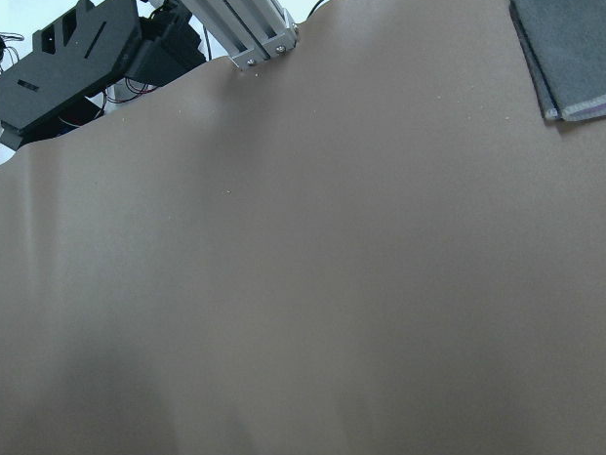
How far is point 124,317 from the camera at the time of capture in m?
0.45

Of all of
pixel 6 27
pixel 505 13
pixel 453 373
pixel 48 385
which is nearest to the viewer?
pixel 453 373

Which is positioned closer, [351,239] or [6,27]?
[351,239]

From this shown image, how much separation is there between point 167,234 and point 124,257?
0.06 metres

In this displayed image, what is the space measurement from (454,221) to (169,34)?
1.369 feet

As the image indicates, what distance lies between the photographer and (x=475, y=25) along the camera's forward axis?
1.232 ft

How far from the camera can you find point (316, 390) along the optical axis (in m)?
0.35

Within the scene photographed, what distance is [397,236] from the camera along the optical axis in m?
0.36

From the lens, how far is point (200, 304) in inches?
16.38

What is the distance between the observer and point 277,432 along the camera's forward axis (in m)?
0.36

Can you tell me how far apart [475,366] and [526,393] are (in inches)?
1.35

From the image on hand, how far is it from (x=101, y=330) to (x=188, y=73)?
11.29 inches

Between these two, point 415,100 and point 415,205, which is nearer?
point 415,205

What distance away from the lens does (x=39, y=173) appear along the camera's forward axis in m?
0.56

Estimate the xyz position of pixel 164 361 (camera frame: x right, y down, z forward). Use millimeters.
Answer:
(-127, 124, 416)

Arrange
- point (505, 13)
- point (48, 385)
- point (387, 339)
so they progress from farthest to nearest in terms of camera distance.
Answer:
point (48, 385), point (505, 13), point (387, 339)

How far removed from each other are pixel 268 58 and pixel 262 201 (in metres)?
0.15

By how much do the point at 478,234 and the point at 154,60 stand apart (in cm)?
42.1

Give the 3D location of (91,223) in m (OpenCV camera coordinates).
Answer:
(-0.235, -0.005, 0.501)

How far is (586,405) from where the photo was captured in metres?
0.28

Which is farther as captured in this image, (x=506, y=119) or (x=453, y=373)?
(x=506, y=119)

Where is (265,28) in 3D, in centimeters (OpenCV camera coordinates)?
(-3.4, -18.5, 41.9)

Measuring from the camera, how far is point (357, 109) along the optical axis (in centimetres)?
40.1
